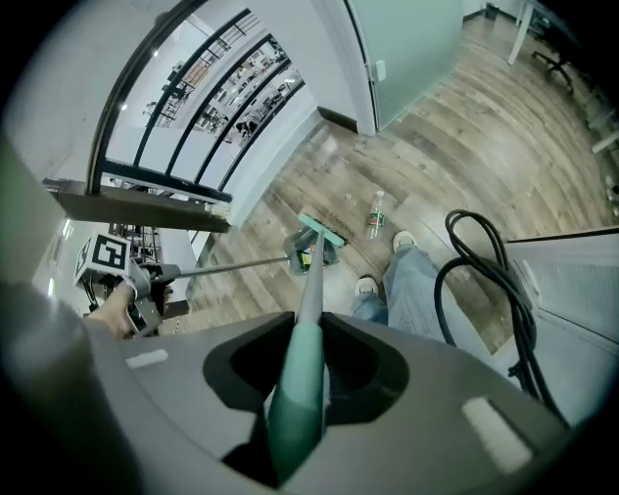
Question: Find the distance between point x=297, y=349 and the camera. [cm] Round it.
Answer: ~8 cm

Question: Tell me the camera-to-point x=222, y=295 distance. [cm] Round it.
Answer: ~124 cm

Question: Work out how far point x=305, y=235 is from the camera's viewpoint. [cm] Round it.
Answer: ~88 cm

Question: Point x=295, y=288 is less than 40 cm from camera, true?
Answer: no

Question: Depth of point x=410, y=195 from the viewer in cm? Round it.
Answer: ~63 cm

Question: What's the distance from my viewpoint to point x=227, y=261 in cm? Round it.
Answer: ~120 cm

